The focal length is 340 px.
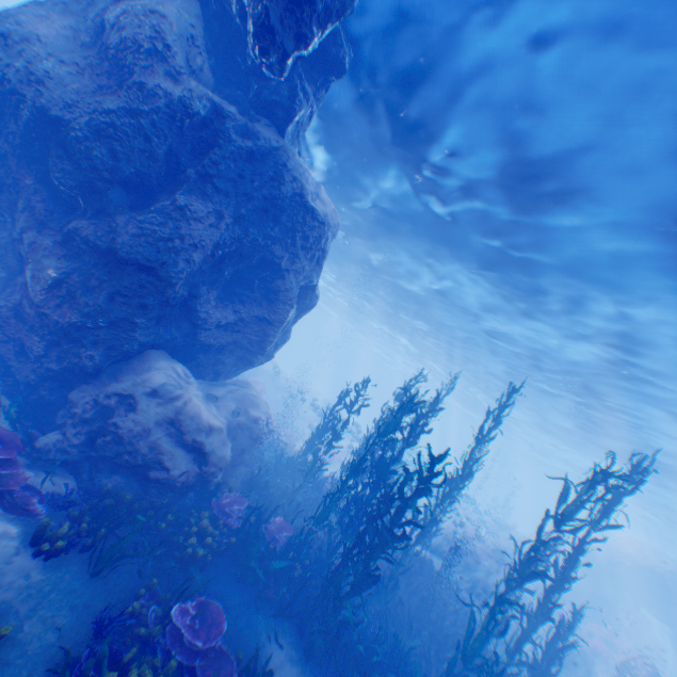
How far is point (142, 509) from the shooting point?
7.86m

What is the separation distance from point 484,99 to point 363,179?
673 centimetres

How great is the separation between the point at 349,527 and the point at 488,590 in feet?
67.0

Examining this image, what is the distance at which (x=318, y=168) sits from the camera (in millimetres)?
15762

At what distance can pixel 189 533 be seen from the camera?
25.8 ft

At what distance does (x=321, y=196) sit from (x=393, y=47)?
410 cm

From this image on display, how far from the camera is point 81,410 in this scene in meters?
8.01

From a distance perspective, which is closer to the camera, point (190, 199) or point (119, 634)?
point (119, 634)

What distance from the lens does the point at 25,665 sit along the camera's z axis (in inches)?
178

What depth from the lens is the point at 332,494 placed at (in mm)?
9552

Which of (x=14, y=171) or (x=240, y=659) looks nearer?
(x=240, y=659)

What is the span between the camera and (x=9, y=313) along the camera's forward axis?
826 centimetres

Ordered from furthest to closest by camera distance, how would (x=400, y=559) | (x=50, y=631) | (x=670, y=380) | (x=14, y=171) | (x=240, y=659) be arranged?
(x=670, y=380) → (x=400, y=559) → (x=14, y=171) → (x=240, y=659) → (x=50, y=631)

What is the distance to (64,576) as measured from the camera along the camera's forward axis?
19.3 feet

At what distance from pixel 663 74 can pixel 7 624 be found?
43.1 ft

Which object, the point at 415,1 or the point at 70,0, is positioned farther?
the point at 70,0

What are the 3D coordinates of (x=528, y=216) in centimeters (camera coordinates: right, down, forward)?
(569, -364, 1023)

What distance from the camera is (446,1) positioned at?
6.73m

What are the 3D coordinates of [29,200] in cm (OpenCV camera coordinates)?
(-721, -321, 794)

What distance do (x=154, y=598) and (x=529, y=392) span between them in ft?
82.3

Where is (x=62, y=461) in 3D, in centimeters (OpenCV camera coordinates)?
(-631, 280, 779)

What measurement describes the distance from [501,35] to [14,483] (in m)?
12.7

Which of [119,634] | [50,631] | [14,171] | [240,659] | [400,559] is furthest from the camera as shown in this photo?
[400,559]
